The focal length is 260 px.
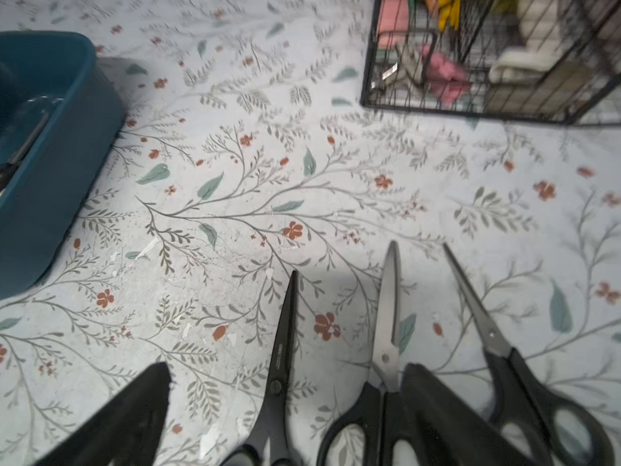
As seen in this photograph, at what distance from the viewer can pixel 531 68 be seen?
0.241m

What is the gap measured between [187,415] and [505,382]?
0.207 meters

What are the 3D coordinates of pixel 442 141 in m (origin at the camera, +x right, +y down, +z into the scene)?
(0.122, -0.080, 0.254)

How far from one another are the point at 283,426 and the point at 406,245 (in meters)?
0.150

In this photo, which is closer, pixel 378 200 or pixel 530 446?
pixel 530 446

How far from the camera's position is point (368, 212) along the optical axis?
0.749ft

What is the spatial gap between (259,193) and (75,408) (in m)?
0.204

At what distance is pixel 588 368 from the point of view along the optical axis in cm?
18.4

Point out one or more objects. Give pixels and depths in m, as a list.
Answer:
- storage box [61, 133]: 0.199 m
- floral mat [250, 181]: 0.243 m

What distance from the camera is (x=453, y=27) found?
292mm

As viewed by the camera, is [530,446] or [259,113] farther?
[259,113]

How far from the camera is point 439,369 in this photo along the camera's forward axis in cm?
18.5

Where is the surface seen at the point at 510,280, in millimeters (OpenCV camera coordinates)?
(145, 33, 205)

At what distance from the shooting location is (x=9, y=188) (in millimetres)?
166

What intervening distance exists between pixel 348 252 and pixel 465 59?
23.9 cm

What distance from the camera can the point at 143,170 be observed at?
0.826 ft

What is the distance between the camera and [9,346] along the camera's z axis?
19.0cm
